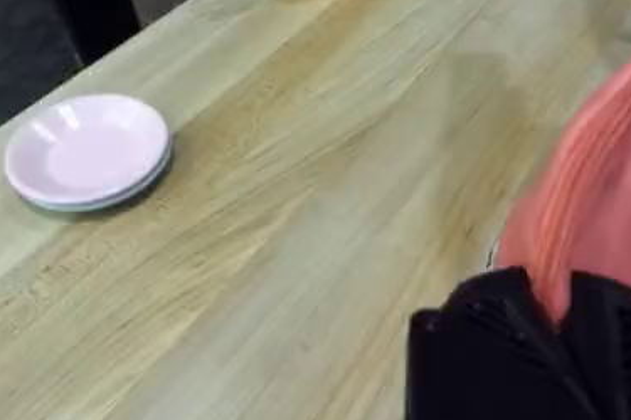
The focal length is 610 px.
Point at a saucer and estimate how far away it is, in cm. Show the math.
Location: (88, 150)
Opposite edges: (4, 153), (170, 153)
Apparent size = 170 - 4 = 166 px
Physical size ~ 8.2 cm
Depth = focal length * physical size / apparent size = 610 * 8.2 / 166 = 30.1 cm
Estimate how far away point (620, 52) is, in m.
0.40
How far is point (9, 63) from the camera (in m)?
1.75
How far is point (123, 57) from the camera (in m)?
0.39
